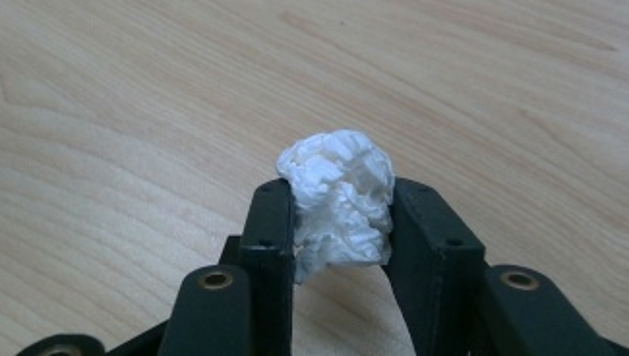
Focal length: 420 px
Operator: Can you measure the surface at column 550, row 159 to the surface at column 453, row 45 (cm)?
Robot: Straight line: 6.6 centimetres.
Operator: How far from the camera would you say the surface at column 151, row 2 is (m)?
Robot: Around 0.207 metres.
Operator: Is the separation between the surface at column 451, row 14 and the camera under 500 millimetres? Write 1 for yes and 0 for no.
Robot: 1
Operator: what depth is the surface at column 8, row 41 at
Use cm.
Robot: Looks like 19.4 centimetres.
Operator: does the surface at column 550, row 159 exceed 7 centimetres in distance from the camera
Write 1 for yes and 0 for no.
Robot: 1
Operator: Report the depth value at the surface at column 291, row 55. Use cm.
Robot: Around 18.8 centimetres.
